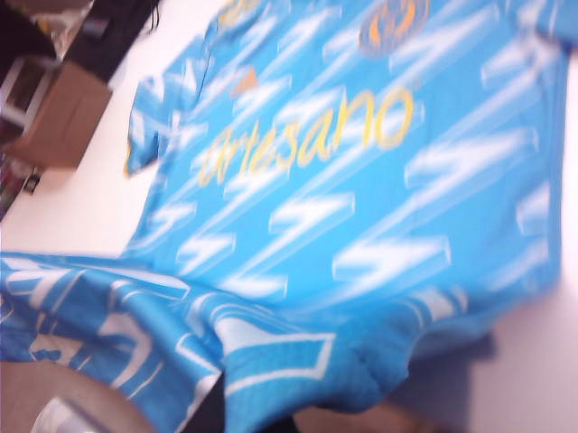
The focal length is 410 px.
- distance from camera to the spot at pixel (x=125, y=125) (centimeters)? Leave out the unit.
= 70.7
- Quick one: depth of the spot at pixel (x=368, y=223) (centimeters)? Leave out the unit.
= 32.8
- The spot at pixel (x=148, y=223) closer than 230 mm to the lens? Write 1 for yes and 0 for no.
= 0
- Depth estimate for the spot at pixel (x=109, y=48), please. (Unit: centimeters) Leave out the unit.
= 87.0
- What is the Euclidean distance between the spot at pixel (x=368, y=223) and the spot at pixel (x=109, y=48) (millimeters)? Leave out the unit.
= 790
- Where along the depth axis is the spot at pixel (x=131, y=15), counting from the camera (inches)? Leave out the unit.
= 33.8
